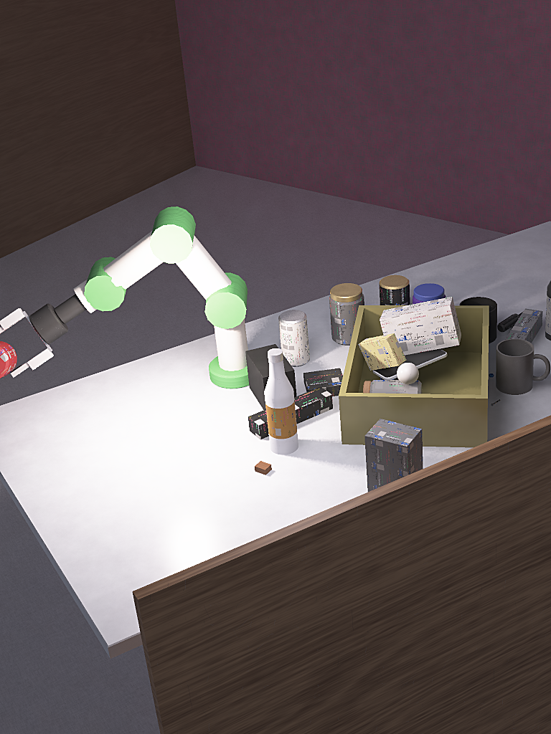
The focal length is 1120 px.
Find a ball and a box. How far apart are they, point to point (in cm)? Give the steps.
Ball: pixel (407, 373), depth ≈ 237.5 cm
Box: pixel (382, 352), depth ≈ 244.6 cm
Offset across the image ≈ 6.6 cm
Depth offset = 244.6 - 237.5 = 7.1 cm
Total distance = sqrt(offset across the image^2 + depth offset^2) = sqrt(6.6^2 + 7.1^2) = 9.7 cm
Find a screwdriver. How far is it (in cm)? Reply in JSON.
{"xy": [508, 322], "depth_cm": 270.8}
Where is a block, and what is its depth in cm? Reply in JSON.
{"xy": [262, 467], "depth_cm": 228.8}
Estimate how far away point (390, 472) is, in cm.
211.4
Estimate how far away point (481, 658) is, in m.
1.971
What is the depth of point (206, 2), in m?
6.006
